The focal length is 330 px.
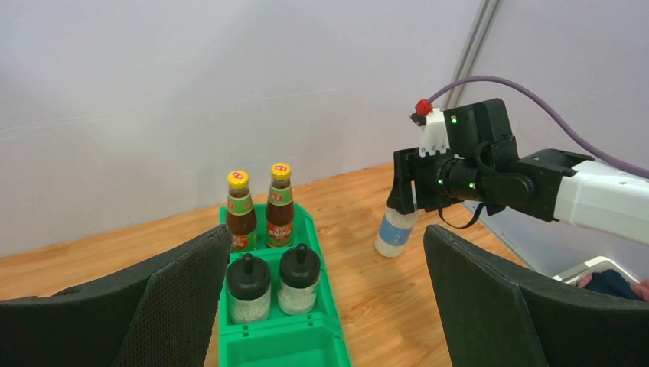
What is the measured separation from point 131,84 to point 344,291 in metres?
0.483

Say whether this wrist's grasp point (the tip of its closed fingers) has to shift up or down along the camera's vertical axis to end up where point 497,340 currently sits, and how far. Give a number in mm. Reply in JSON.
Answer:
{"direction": "down", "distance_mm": 23}

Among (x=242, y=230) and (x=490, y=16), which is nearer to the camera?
(x=242, y=230)

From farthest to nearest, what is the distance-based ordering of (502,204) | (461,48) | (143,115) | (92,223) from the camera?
(461,48) → (92,223) → (143,115) → (502,204)

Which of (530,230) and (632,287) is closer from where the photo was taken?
(632,287)

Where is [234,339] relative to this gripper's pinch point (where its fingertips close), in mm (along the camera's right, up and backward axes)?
(-126, -183, -285)

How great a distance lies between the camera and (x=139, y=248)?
0.607 meters

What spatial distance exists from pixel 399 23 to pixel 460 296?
65.1cm

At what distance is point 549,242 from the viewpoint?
2.388ft

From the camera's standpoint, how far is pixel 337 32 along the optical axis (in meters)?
0.597

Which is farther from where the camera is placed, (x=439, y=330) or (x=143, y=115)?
(x=439, y=330)

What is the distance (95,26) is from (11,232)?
1.236ft

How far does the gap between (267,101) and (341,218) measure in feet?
0.963

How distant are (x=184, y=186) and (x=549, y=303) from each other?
2.192 ft

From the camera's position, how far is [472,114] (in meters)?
0.391

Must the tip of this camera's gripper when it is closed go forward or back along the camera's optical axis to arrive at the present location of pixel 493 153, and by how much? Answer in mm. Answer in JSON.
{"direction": "forward", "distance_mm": 231}

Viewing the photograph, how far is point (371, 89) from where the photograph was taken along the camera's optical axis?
28.31 inches

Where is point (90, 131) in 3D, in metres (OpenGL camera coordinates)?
(-0.369, 0.085, -0.502)

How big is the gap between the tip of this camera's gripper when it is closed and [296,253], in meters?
0.345

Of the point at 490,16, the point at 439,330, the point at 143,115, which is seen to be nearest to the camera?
the point at 143,115

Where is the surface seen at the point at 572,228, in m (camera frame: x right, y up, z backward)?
(0.504, -0.086, -0.679)

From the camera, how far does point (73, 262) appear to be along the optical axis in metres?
0.568

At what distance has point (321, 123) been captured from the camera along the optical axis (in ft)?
2.338

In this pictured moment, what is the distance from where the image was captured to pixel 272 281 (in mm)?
562

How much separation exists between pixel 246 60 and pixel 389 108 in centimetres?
36.6

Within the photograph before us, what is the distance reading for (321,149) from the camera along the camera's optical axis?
76.1cm

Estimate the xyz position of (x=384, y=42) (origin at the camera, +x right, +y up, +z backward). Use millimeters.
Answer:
(109, 290, -659)
